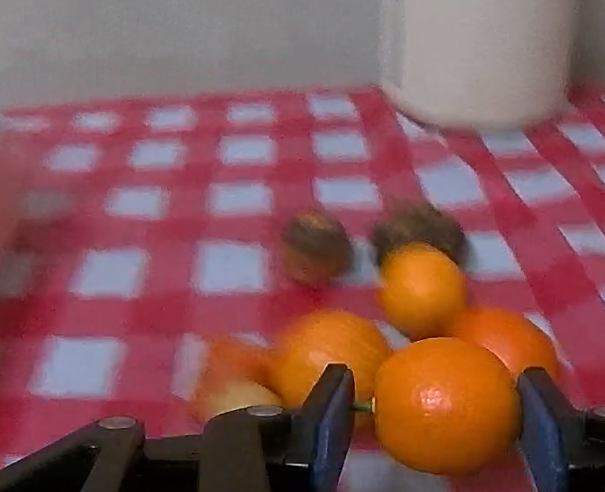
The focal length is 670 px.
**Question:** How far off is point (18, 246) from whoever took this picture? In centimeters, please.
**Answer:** I'd say 31.9 cm.

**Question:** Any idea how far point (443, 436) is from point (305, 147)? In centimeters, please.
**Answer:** Roughly 28.5 cm.

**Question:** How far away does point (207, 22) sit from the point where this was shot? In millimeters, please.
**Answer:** 506 mm from the camera.

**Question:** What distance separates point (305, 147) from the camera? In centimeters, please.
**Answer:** It's roughly 40.0 cm from the lens.

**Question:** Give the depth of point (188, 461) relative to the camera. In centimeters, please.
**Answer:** 9.9 cm from the camera.

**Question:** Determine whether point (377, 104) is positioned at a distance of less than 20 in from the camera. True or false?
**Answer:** True

